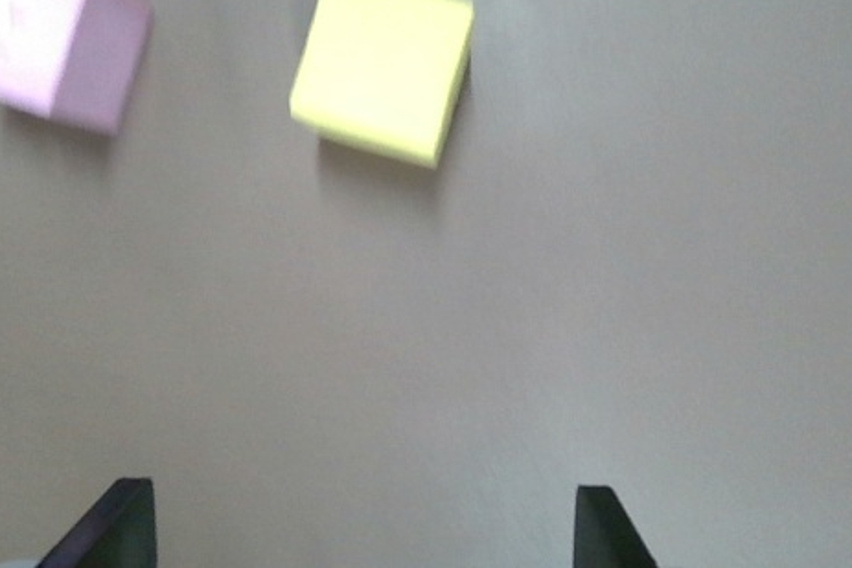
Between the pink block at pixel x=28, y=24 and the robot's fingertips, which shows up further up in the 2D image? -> the pink block at pixel x=28, y=24
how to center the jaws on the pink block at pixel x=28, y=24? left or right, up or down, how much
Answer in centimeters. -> left by 14.6 centimetres, up by 14.4 centimetres
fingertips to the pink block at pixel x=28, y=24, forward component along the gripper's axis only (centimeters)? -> 13.8 centimetres
